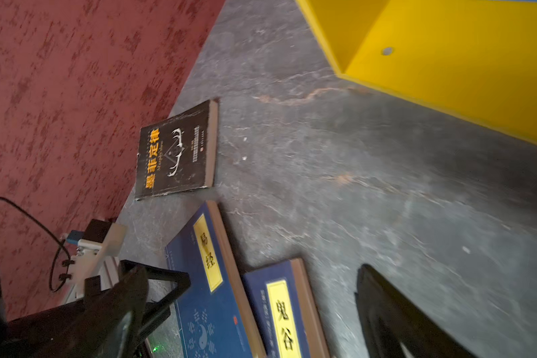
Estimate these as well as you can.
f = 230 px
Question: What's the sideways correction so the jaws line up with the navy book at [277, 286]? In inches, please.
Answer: 1.2 right

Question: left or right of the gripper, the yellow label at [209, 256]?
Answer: left

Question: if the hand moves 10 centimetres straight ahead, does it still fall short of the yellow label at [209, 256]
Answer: Yes

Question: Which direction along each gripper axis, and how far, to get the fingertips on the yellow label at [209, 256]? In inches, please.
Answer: 2.2 left; 6.5 down; 5.9 forward

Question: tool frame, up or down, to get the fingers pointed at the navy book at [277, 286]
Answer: down

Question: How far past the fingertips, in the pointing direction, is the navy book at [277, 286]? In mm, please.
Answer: 94

